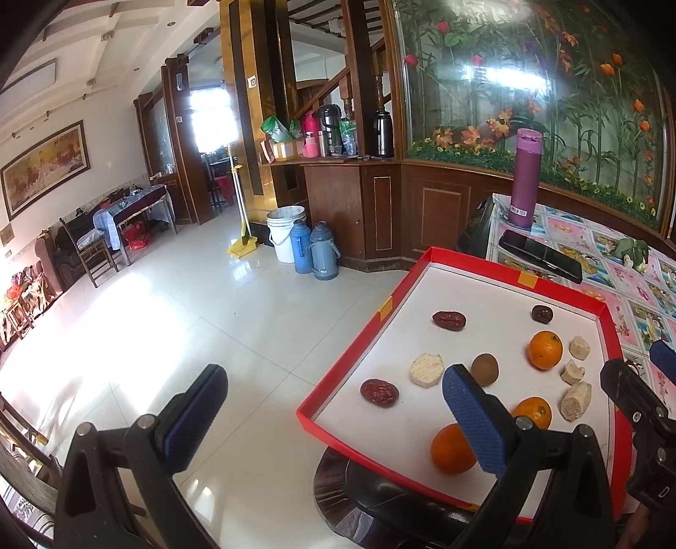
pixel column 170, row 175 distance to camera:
2.96 metres
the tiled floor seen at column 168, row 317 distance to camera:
1.57 metres
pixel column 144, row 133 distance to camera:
2.92 metres
